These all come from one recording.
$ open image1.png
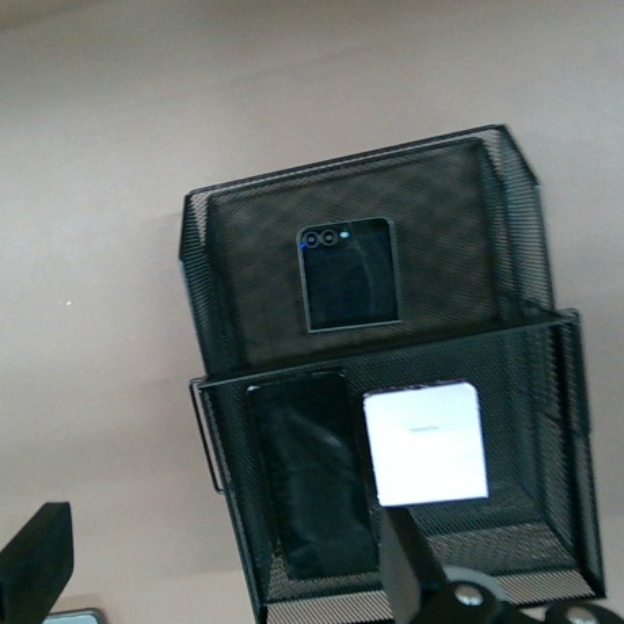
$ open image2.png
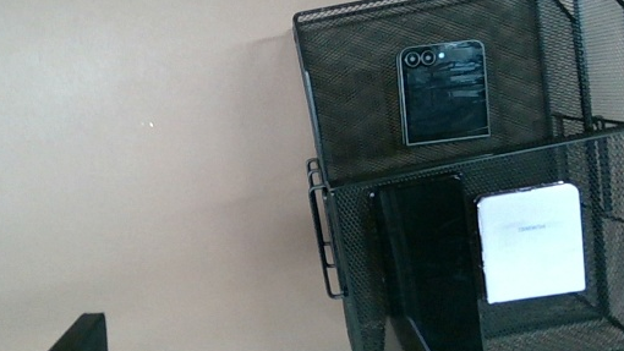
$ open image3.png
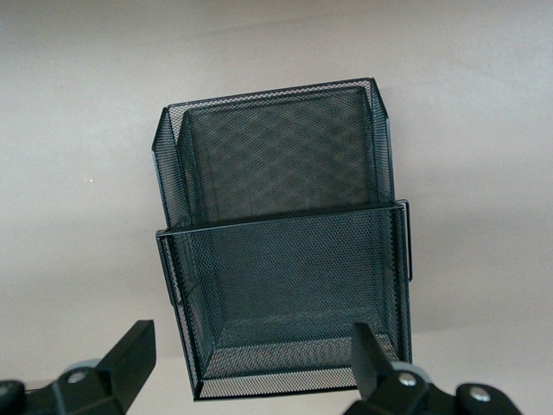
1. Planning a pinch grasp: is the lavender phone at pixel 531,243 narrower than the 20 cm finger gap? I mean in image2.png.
Yes.
